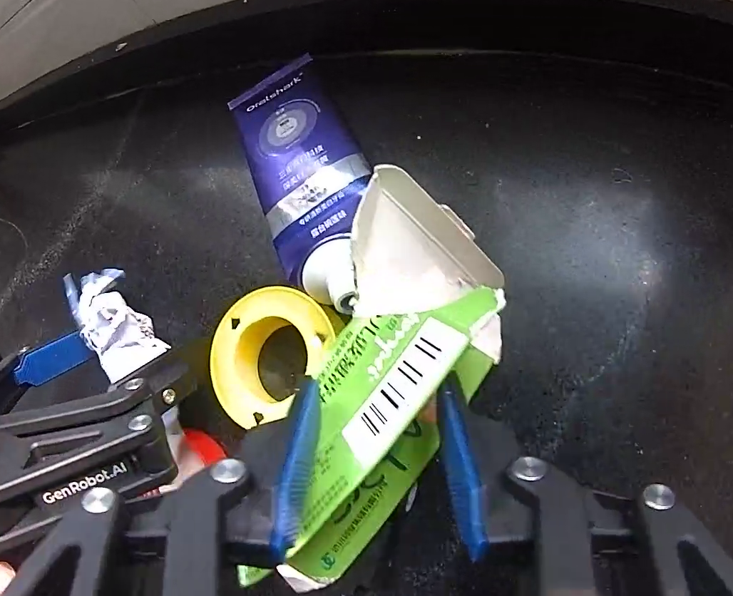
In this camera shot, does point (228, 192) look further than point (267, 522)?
Yes

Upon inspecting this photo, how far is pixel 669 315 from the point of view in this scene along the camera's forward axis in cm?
13.3

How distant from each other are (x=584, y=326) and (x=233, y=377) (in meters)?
0.134

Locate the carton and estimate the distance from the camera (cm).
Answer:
[377, 427], 10.5 cm

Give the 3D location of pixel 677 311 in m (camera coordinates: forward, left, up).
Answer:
(0.132, -0.115, -0.006)

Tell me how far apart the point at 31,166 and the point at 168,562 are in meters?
0.433

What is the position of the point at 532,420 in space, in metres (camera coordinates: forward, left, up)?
(0.142, -0.058, -0.044)

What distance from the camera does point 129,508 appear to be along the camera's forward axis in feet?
0.227

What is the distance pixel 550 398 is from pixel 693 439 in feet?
0.197

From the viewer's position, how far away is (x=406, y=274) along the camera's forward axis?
0.419 feet

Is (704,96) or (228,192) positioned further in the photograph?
(228,192)

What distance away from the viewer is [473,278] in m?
0.127

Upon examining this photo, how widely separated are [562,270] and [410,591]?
136 millimetres

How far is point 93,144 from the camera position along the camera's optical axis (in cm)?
27.7

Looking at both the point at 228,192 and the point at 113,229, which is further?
the point at 113,229

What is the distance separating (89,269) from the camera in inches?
9.45

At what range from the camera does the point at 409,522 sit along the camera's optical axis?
0.484 ft

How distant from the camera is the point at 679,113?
14.4 centimetres
